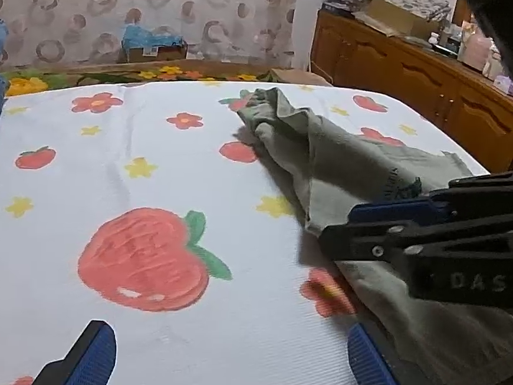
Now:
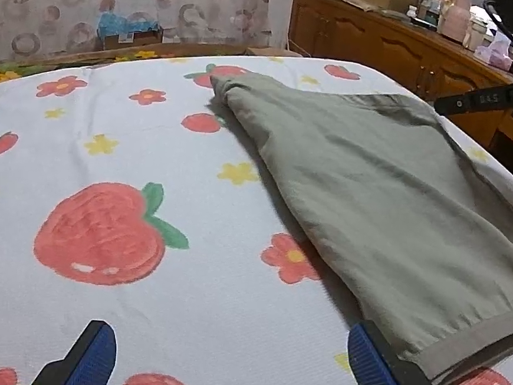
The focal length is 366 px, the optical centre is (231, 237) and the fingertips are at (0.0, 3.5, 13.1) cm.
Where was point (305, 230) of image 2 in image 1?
[340, 266]
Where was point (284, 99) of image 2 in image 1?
[318, 134]
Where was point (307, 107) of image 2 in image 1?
[340, 143]
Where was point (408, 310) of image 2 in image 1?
[432, 345]
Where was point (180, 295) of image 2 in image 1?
[222, 323]
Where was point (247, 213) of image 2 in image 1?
[284, 247]
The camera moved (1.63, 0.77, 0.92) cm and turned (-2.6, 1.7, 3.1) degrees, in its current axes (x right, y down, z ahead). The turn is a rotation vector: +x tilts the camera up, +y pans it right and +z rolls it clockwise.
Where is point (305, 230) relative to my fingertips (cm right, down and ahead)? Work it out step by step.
In image 1: (340, 266)
Lens distortion: too large to triangulate
Depth by eye ≈ 19.4 cm
Right of the camera = (x - centre x) × depth / focal length = (305 - 231) × 19.4 / 366 = 3.9 cm
Down from the camera = (y - centre y) × depth / focal length = (230 - 237) × 19.4 / 366 = -0.4 cm
From the fingertips = (right, down, depth) - fingertips = (3.9, -0.4, 19.4) - (0.0, 3.5, 13.1) = (3.9, -3.9, 6.3) cm
Between the fingers? no
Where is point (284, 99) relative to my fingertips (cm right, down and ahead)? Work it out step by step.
In image 1: (318, 134)
Lens distortion: too large to triangulate
Depth by eye ≈ 28.6 cm
Right of the camera ≈ 4.4 cm
Down from the camera ≈ -11.4 cm
From the fingertips = (right, down, depth) - fingertips = (4.4, -11.4, 28.6) - (0.0, 3.5, 13.1) = (4.4, -14.9, 15.5) cm
Between the fingers? no
